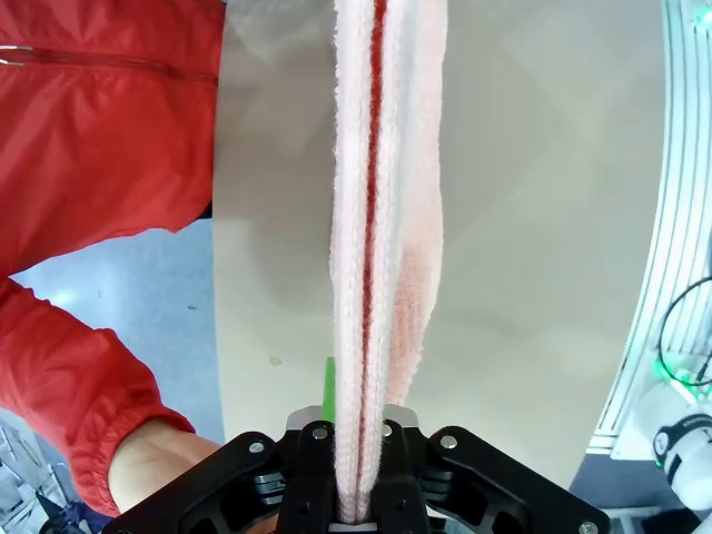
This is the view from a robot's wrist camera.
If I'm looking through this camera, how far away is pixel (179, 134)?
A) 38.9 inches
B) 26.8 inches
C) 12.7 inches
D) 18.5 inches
D) 18.5 inches
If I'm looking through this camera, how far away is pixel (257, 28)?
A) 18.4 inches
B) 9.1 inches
A) 18.4 inches
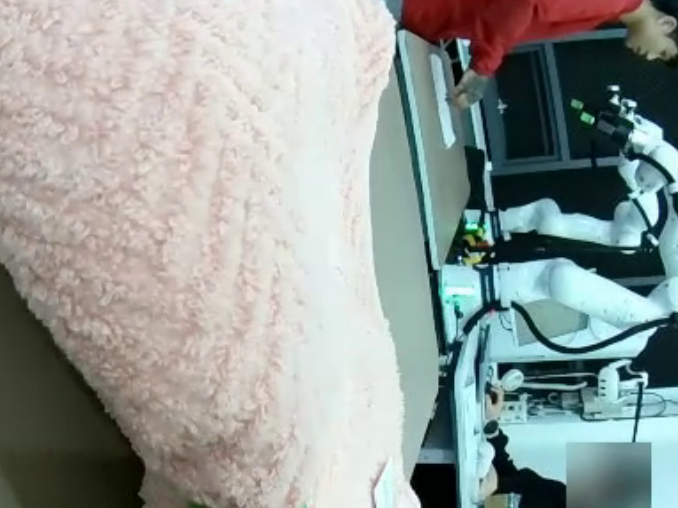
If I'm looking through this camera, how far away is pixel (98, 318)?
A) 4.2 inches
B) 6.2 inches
A) 4.2 inches
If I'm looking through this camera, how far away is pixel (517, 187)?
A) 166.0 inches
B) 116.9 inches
A) 166.0 inches
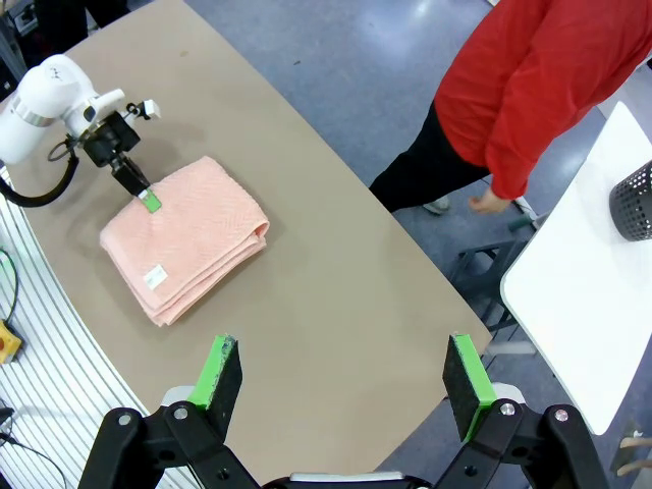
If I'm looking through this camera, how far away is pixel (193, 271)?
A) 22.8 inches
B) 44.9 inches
A) 22.8 inches
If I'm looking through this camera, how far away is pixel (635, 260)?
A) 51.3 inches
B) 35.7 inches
B) 35.7 inches
